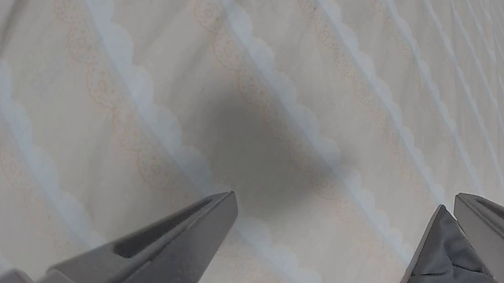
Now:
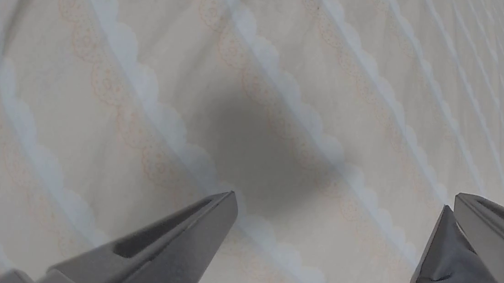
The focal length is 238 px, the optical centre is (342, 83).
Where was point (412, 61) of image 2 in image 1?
[409, 61]
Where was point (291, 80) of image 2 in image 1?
[287, 81]
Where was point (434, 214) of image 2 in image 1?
[429, 214]
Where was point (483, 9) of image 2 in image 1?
[481, 9]
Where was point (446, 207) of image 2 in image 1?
[441, 207]
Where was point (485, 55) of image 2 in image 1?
[483, 55]
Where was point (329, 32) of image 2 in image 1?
[326, 33]
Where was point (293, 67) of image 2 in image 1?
[289, 68]
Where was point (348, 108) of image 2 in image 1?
[345, 110]
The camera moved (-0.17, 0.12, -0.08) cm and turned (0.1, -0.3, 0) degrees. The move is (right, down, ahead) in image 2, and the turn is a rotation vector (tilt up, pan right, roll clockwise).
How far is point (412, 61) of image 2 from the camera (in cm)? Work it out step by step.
Match in image 1: (409, 61)
Lens distortion: small
With the camera's turn undone = (409, 61) rotated by (-0.1, 0.3, 0) degrees = (410, 61)
Shift in x = 410 − 412 = -2 px, too small to triangulate
Depth ≈ 25.3 cm
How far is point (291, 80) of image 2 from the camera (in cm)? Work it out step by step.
Match in image 1: (287, 81)
Lens distortion: small
With the camera's turn undone = (287, 81) rotated by (-0.1, 0.3, 0) degrees = (288, 81)
Shift in x = 288 − 291 = -3 px, too small to triangulate
Depth ≈ 16.8 cm
